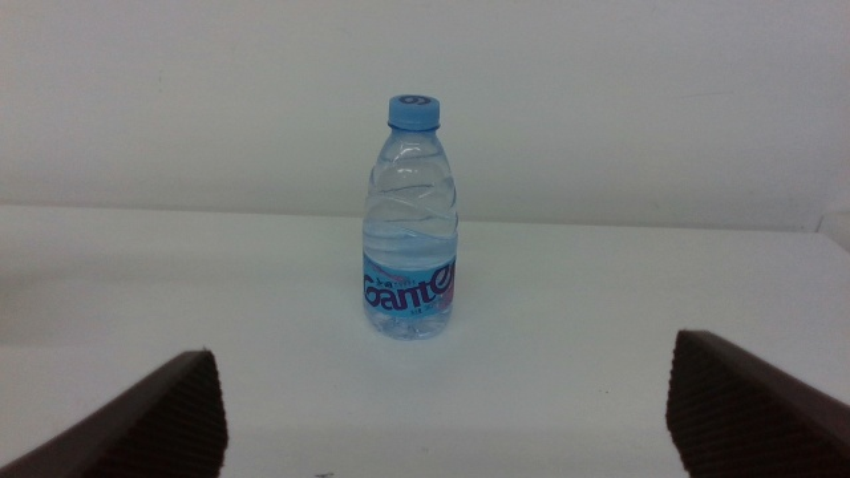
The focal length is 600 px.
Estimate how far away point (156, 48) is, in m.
0.580
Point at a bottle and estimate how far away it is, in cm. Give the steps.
Location: (412, 213)
Edge pixels: (364, 217), (457, 217)
Size in the image = 457 - 364 = 93 px
True size ≈ 6.3 cm
Depth = focal length * true size / size in the image = 600 * 6.3 / 93 = 40.6 cm
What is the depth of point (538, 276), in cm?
53.1
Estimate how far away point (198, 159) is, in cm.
63.7
